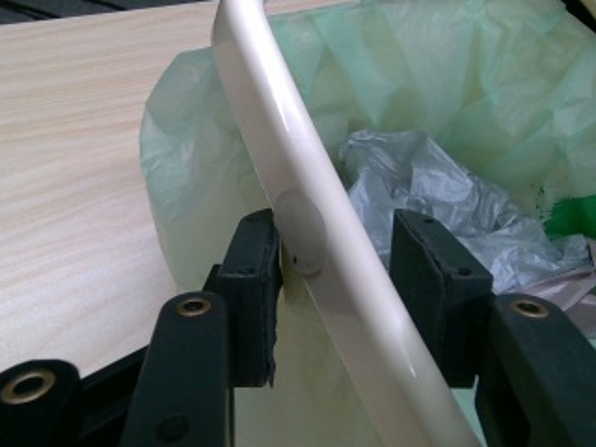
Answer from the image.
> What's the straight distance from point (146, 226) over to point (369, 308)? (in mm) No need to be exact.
About 198 millimeters, straight-line.
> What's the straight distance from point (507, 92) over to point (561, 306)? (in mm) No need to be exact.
About 97 millimeters, straight-line.
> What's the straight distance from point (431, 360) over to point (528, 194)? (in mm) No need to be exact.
About 148 millimeters, straight-line.
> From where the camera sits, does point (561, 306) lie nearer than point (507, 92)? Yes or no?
yes
